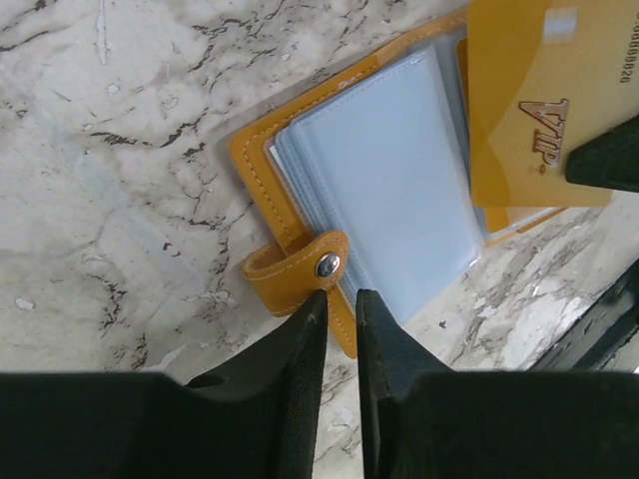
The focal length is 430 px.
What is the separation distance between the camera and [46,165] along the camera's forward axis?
11.9cm

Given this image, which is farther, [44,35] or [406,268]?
[406,268]

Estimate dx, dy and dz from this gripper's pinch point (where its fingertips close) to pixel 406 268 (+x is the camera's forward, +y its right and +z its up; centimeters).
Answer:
(1.8, 2.6, 0.9)

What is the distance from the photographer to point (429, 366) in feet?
0.26

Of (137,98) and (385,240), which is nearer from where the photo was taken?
(137,98)

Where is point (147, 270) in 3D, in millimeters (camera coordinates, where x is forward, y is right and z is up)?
(140, -53, -10)

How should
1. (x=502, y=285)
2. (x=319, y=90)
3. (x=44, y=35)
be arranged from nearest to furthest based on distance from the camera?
1. (x=44, y=35)
2. (x=319, y=90)
3. (x=502, y=285)

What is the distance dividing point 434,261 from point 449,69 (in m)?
0.07

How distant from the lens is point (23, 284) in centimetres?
12.7

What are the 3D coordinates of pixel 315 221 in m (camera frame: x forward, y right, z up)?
(0.143, -0.001, 0.006)

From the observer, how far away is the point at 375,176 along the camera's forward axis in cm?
14.6

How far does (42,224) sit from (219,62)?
65 millimetres

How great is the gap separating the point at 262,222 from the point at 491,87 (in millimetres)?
90

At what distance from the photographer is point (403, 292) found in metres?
0.17

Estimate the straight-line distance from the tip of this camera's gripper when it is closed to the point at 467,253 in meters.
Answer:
0.07

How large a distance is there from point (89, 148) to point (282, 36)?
63mm

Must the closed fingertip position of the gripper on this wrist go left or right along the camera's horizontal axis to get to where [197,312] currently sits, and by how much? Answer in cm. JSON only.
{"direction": "left", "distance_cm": 4.9}

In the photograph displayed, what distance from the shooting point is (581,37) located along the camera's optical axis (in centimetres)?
12.0

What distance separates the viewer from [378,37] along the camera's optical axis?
14.5 centimetres

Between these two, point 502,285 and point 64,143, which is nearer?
point 64,143

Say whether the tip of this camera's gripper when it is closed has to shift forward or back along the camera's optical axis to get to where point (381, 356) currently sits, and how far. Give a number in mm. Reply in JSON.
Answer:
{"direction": "back", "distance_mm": 63}

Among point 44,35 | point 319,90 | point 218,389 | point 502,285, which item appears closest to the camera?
point 218,389

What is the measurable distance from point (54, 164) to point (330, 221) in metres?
0.08

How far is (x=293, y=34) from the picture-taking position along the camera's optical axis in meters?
0.13

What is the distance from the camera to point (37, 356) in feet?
0.44

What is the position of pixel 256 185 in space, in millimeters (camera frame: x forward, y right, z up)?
(134, -19, 16)

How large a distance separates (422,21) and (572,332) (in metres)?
0.23
